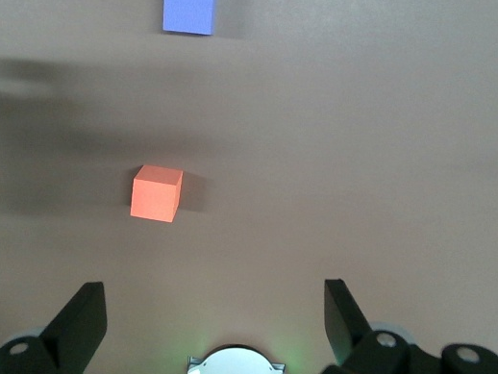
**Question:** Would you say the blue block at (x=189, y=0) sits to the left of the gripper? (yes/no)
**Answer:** yes

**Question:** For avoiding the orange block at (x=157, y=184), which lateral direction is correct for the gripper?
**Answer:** right

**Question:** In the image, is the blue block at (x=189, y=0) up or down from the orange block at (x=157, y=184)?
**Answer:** up

